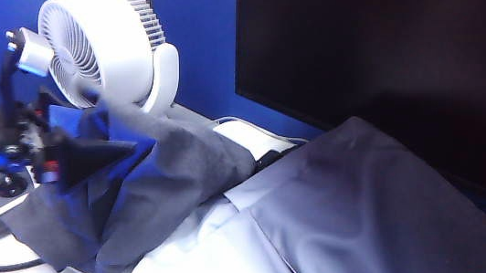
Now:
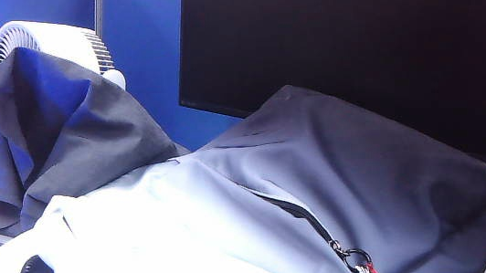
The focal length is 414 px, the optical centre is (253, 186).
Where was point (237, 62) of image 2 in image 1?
[300, 65]
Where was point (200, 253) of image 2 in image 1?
out of view
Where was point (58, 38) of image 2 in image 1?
[104, 20]
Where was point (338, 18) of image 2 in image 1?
[425, 44]
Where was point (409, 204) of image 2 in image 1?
out of view
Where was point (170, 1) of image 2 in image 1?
out of view
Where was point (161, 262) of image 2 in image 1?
out of view
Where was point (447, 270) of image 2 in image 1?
out of view
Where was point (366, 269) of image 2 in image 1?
out of view
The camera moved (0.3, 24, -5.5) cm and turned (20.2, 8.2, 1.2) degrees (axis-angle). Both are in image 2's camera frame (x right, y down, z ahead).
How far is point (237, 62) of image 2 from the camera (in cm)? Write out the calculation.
In image 1: (300, 65)
Lens distortion: small
Corrected for the turn = (300, 65) rotated by (-20.2, -8.2, -1.2) degrees = (238, 214)
Disparity in y = 214 − 62 = 152 px
Pixels from centre = 214 − 186 = 28 px
Depth = (focal length × move down − pixels from centre × move ahead) ÷ disparity = (414 × 24 − 28 × (-5.5)) ÷ 152 = (9936 − (-154)) ÷ 152 = 10090 ÷ 152 = 66.4 cm
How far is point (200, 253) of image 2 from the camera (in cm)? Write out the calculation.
In image 1: out of view, so can't triangulate
Depth by eye ≈ 35.9 cm
